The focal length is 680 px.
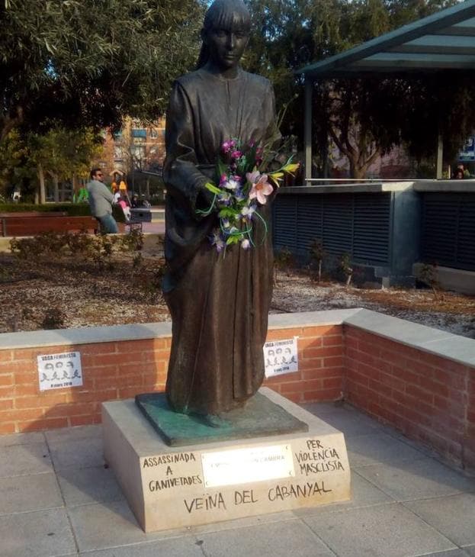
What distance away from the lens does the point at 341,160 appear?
38000 mm

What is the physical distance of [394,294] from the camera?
9.80 metres

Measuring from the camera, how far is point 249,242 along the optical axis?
3512mm

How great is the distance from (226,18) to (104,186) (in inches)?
410

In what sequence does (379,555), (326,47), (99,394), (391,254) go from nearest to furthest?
(379,555)
(99,394)
(391,254)
(326,47)

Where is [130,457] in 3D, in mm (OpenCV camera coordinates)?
(-548, 917, 3484)

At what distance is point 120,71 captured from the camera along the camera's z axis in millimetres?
9484

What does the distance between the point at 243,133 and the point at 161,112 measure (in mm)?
7407

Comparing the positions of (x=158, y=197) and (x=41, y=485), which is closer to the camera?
(x=41, y=485)

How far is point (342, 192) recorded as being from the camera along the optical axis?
38.3 feet

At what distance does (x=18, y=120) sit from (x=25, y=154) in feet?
76.8

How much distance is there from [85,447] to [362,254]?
295 inches

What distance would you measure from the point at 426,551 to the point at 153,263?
9.51 metres

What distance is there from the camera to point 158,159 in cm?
5694

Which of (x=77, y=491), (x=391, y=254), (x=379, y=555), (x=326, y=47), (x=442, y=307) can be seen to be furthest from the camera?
(x=326, y=47)

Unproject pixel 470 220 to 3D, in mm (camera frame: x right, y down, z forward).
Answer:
(3318, -832, 9688)

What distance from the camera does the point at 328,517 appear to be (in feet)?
11.3

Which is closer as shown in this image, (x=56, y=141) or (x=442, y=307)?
(x=442, y=307)

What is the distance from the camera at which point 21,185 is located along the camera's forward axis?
4503 cm

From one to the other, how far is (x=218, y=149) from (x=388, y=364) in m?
2.14

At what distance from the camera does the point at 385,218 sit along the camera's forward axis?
10.6 metres

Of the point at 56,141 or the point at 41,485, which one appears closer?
the point at 41,485

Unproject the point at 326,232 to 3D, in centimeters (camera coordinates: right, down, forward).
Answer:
(164, -85, 1247)
